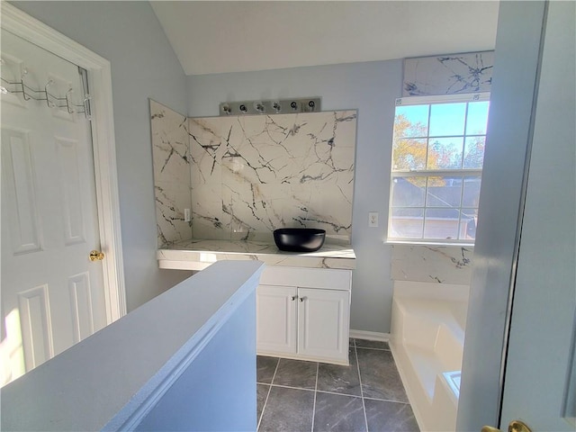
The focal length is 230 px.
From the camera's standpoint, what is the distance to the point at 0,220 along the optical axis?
0.94 m

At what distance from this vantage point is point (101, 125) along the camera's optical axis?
1.36 m

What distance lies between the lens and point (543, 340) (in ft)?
1.21

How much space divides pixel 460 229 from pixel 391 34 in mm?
1648

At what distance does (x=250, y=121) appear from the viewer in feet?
6.98

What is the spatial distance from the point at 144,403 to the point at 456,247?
2.29 meters

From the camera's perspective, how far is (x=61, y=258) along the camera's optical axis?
120 cm

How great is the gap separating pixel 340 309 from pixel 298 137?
4.80 feet

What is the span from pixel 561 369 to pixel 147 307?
0.78m

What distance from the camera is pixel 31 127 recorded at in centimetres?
105

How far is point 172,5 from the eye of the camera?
168cm

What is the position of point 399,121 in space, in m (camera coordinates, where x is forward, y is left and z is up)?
(2.00, -0.95, 0.81)

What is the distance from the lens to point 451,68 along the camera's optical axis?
1.84 meters

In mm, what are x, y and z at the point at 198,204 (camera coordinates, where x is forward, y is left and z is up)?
(2299, 879, 110)

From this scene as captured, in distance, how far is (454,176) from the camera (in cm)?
196

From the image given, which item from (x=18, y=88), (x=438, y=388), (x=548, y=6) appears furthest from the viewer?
(x=438, y=388)

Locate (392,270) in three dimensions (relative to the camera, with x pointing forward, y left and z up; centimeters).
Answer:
(206, -92, -48)

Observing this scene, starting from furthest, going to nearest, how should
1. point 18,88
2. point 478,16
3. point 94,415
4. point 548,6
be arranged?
point 478,16 → point 18,88 → point 548,6 → point 94,415

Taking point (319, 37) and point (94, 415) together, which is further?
point (319, 37)

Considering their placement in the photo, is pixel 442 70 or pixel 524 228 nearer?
pixel 524 228

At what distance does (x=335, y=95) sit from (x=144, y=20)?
4.91ft

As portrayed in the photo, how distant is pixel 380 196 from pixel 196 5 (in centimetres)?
201

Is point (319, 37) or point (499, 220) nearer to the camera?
point (499, 220)
